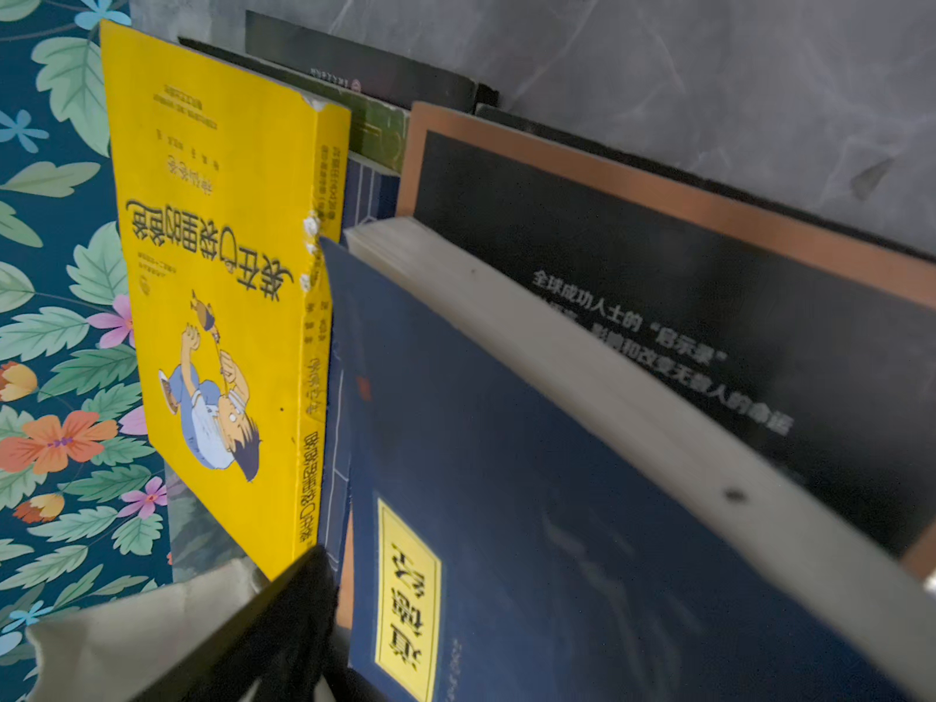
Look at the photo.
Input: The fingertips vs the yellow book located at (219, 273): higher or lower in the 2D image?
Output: The fingertips are lower in the 2D image.
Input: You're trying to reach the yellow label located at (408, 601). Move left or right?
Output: From what I can see, left.
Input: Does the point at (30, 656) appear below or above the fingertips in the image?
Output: The point at (30, 656) appears below the fingertips in the image.
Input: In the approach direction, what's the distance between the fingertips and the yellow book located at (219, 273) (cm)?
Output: Roughly 8.4 centimeters.
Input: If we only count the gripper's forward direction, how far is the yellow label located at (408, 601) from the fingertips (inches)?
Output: Close to 0.5 inches.
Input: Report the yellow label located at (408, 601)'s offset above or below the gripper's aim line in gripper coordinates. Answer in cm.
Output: Shift 3.3 centimeters down.
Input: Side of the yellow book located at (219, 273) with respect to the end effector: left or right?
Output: Left, no doubt.
